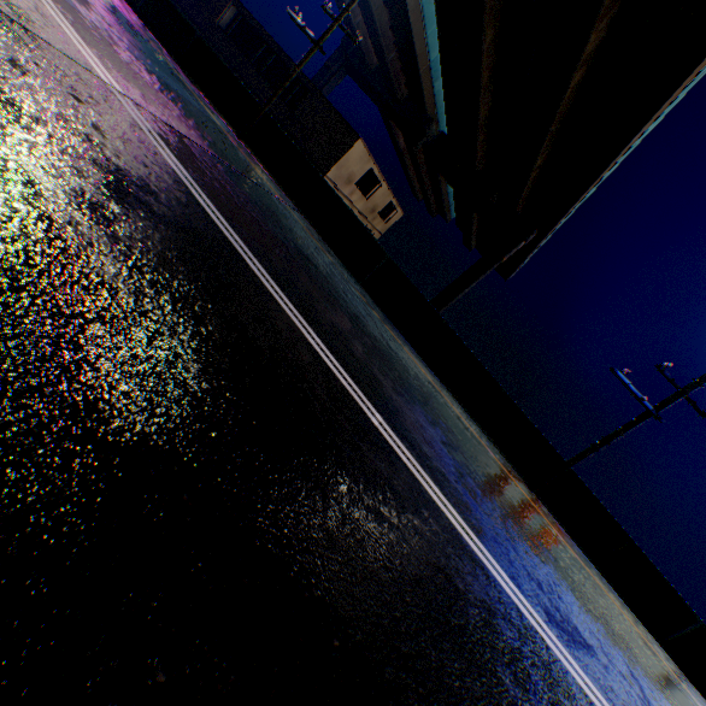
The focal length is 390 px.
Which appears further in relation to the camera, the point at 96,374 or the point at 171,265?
the point at 171,265

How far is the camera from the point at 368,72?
46964mm

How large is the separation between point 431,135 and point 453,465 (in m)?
50.8

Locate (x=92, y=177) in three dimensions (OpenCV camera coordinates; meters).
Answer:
(-2.52, -1.69, 3.71)

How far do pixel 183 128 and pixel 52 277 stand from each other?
7343 millimetres

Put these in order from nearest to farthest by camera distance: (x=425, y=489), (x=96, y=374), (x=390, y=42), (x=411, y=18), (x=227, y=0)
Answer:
(x=96, y=374) → (x=425, y=489) → (x=227, y=0) → (x=411, y=18) → (x=390, y=42)

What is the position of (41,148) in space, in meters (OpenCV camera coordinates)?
(-2.72, -1.78, 3.35)

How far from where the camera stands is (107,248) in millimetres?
3127

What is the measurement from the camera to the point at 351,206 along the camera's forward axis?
2995 cm

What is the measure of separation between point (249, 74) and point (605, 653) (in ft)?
104

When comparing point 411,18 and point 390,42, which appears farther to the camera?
point 390,42

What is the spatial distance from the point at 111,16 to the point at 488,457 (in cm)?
1562

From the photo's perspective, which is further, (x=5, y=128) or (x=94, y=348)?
(x=5, y=128)

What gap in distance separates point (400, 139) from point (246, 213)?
6686 centimetres

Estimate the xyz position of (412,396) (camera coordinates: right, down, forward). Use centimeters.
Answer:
(124, 92, 800)

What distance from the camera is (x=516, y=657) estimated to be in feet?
12.8

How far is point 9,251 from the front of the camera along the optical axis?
2.32 m

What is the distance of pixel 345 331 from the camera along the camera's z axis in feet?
23.9

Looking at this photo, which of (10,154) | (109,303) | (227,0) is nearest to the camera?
(109,303)

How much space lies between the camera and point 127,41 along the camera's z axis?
9.76 m

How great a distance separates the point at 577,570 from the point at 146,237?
1119 centimetres

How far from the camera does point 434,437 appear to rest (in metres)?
7.15

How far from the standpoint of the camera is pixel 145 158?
5179 mm
